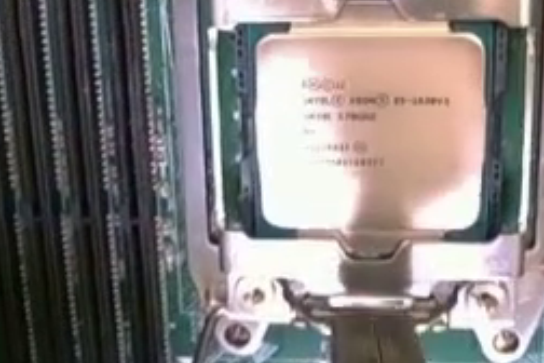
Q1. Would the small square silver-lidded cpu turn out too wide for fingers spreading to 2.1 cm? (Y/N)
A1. Y

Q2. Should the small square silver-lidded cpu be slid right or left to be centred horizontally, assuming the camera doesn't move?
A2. Left

